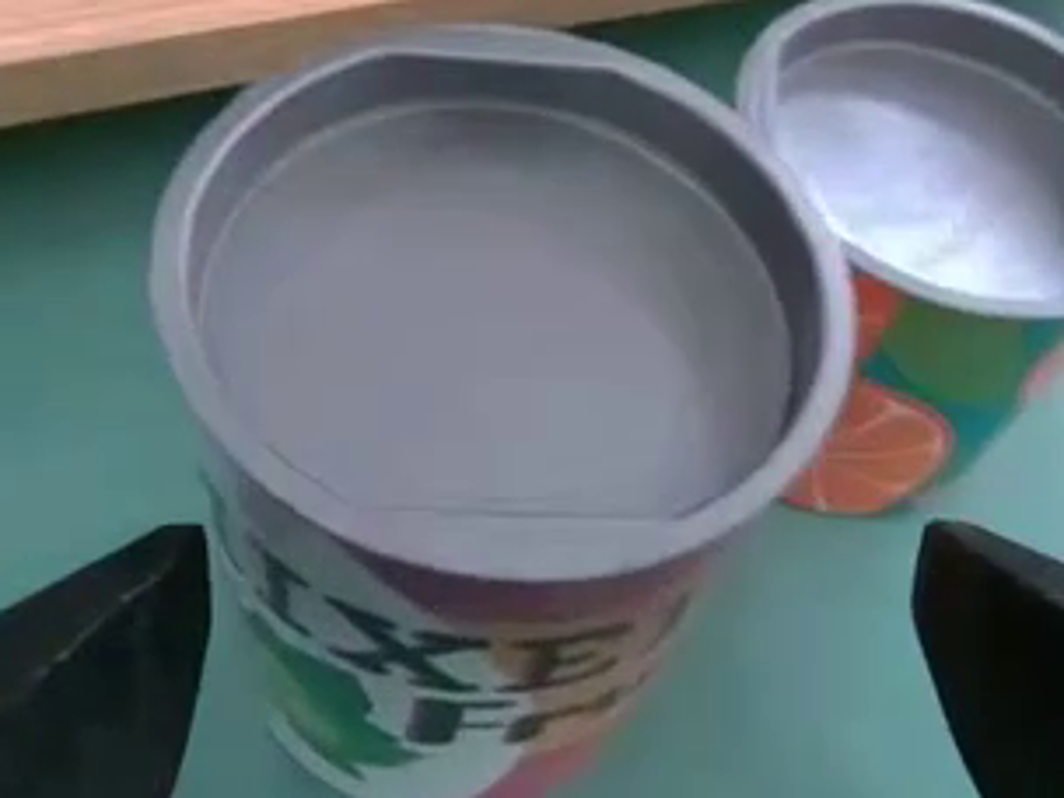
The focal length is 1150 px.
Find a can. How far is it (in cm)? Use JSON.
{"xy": [502, 274], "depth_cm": 12.1}
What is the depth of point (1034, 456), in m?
0.205
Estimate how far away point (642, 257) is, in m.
0.123
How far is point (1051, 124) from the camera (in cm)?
17.4
